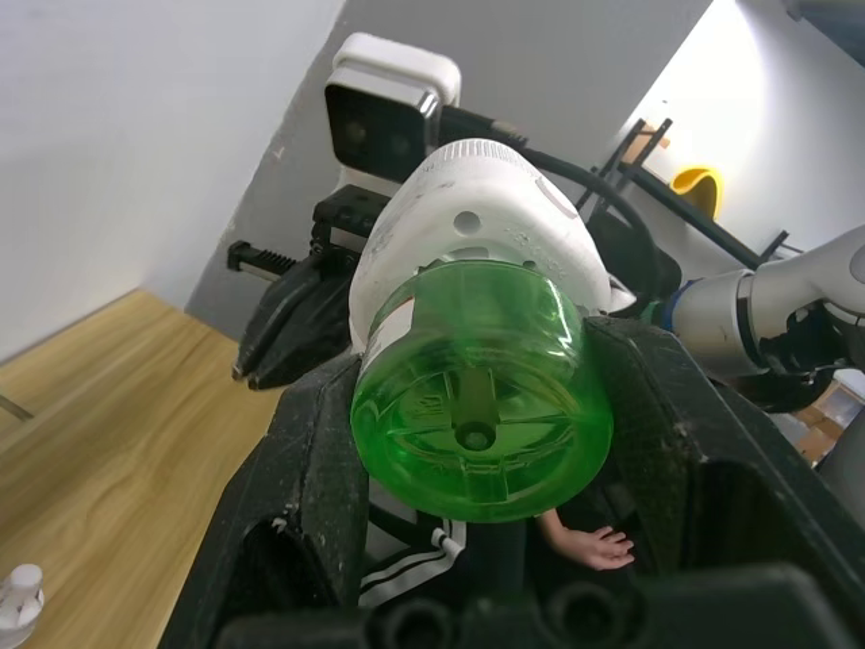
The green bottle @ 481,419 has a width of 4.0 centimeters.
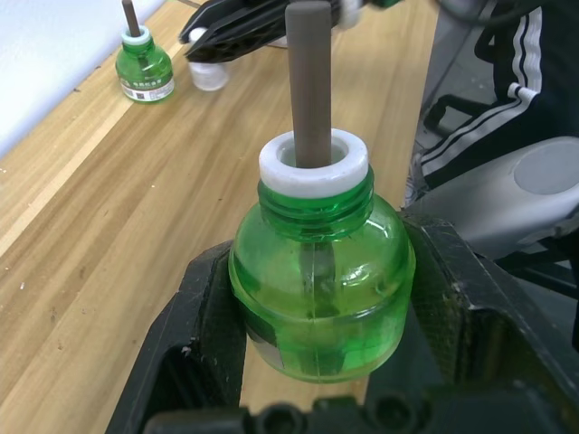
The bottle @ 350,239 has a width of 4.1 centimeters.
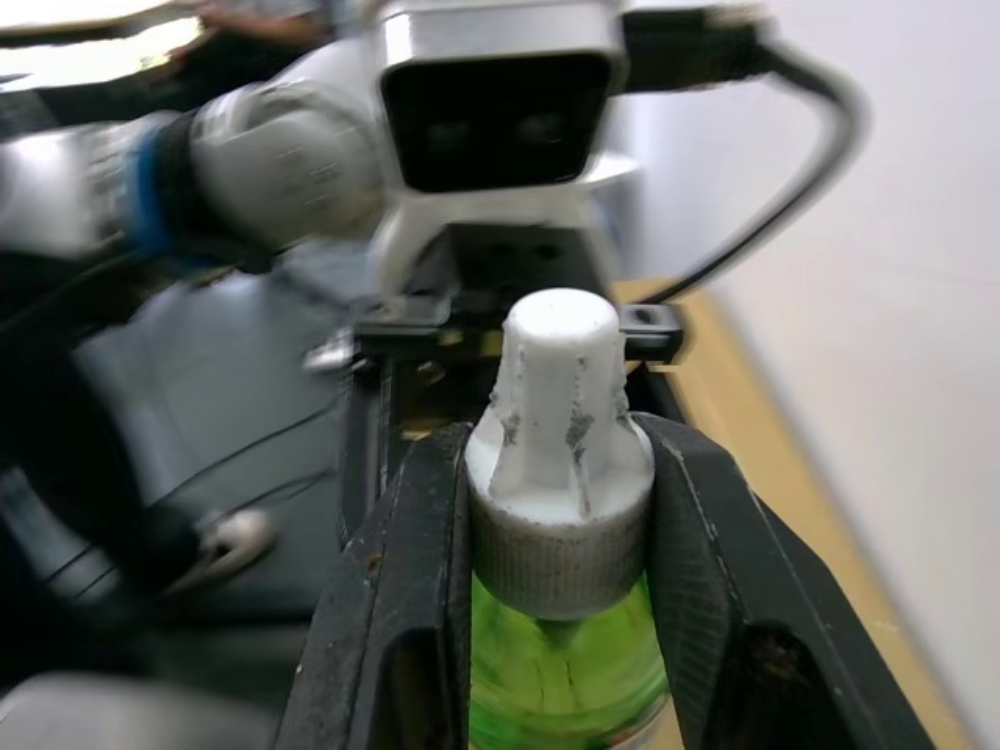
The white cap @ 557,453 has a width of 2.5 centimeters.
